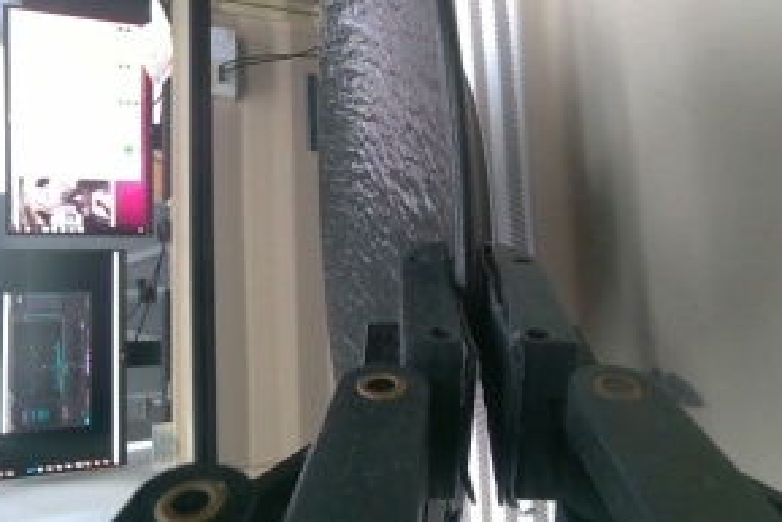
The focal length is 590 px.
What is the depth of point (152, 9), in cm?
149.3
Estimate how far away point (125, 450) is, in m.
1.619
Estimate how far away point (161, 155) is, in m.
1.682
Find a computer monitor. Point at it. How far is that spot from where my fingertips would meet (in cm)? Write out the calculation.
Where the fingertips would meet: at (457, 297), depth ~ 11.4 cm
Computer monitor: at (77, 85), depth ~ 160.3 cm
Forward = object depth - fingertip depth = 160.3 - 11.4 = 148.9 cm
Right of the fingertips ~ -91.6 cm
Down from the fingertips ~ -48.4 cm
Straight-line distance = sqrt(forward**2 + right**2 + down**2) = sqrt(148.9**2 + (-91.6)**2 + (-48.4)**2) = 181.4 cm
